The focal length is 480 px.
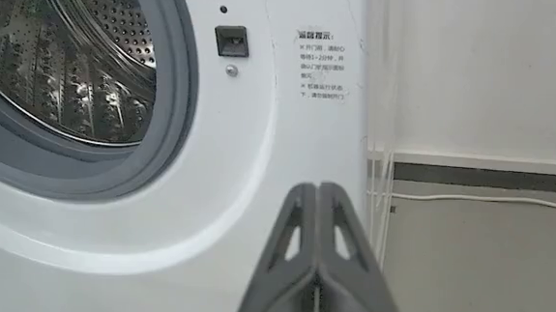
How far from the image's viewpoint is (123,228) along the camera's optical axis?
0.484m

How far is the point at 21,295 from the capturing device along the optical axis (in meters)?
0.576

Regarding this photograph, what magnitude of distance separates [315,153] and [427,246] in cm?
54.2

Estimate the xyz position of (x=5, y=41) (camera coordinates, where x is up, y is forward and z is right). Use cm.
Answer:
(12.7, 53.5, -30.0)

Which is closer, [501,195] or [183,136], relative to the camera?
[183,136]

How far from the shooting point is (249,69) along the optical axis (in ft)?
1.136

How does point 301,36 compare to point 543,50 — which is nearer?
point 301,36

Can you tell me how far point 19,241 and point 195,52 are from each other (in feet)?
1.100

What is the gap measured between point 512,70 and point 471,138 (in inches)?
5.74

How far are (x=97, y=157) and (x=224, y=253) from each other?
197 millimetres

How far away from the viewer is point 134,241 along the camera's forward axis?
48.7 centimetres

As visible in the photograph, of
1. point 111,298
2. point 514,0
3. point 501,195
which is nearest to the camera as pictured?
point 111,298

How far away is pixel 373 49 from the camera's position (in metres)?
0.313

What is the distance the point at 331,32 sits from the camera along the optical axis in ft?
0.968

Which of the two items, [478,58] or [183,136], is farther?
[478,58]

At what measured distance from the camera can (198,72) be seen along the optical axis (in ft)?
1.202

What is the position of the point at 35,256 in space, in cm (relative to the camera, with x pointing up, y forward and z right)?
(-11.0, 52.8, -26.7)

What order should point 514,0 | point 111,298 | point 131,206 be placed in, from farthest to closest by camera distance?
point 514,0, point 111,298, point 131,206

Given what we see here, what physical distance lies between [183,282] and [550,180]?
2.374 feet

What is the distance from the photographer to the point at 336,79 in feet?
1.020

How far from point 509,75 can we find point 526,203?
0.249 meters

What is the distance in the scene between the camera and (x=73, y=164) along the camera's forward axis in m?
0.511

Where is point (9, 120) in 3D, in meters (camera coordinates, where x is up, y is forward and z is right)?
(0.040, 0.545, -0.302)
